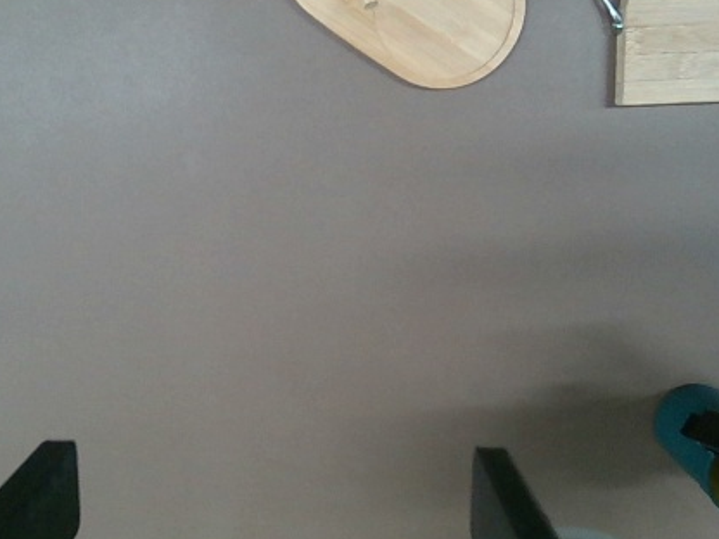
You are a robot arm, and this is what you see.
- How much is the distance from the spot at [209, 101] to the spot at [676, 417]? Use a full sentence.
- Measured point to point, the spot at [209, 101] and the spot at [676, 417] are 50.9 centimetres apart.
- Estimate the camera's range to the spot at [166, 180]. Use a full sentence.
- The z-distance from the camera to the spot at [166, 180] is 58.8 centimetres.
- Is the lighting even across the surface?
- No, there is a soft dark shadow toward the lower right, while the upper left is brighter.
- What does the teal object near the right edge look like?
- It looks like a rounded, teal item with a dark part on it, only partly in view.
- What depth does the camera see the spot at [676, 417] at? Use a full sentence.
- The camera sees the spot at [676, 417] at a depth of 63.5 centimetres.
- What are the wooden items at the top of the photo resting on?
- They are resting on a plain grey surface.
